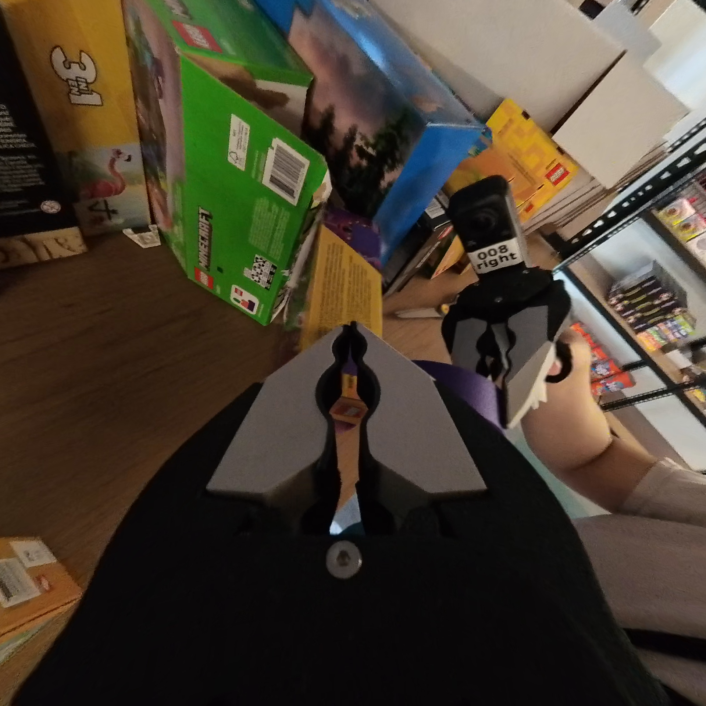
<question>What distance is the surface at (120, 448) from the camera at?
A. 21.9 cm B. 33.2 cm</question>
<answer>A</answer>
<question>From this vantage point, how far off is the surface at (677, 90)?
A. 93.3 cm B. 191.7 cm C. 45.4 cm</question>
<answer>B</answer>
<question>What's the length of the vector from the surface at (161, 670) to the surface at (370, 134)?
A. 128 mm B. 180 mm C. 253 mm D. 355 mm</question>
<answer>C</answer>
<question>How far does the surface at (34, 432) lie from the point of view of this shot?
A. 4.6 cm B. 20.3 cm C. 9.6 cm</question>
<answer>B</answer>
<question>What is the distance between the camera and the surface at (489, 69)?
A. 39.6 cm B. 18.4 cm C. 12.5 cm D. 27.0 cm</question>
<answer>A</answer>
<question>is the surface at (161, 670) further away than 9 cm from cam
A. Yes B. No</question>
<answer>B</answer>
